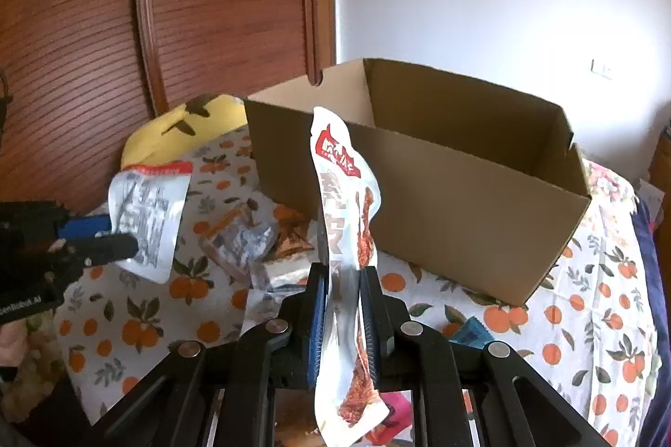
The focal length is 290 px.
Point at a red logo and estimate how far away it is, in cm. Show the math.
Pixel: (327, 146)
Edges: (319, 134), (348, 175)
Size in pixels = √((348 − 319)² + (175 − 134)²) = 50 px
True size ≈ 2.3 cm
Distance from the camera = focal length × true size / size in pixels = 290 × 2.3 / 50 = 13.3 cm
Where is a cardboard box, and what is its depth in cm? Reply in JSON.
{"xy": [477, 165], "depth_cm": 15.8}
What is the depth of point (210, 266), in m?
0.243
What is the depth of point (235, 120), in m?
0.623
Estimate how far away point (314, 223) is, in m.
0.291
